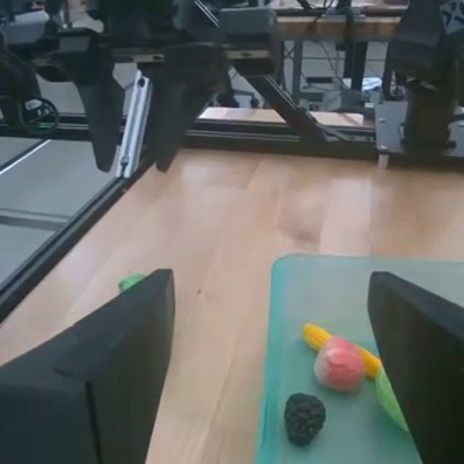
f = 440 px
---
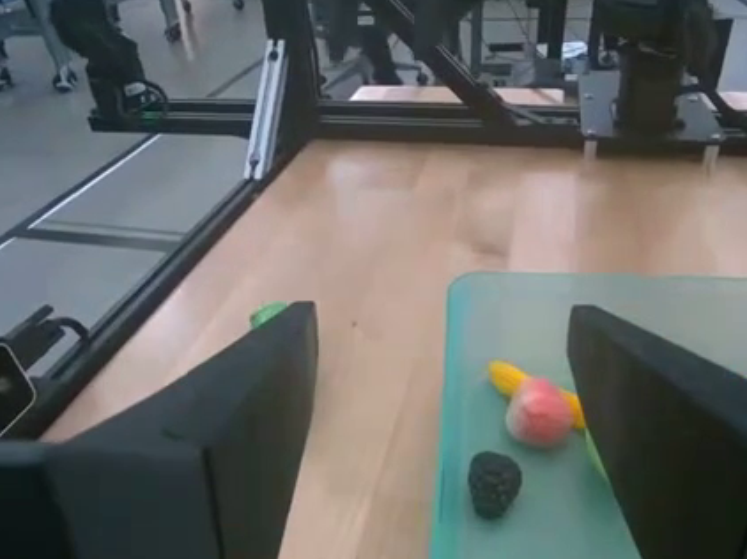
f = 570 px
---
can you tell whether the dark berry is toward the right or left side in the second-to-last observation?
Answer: right
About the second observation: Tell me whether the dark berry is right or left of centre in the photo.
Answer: right
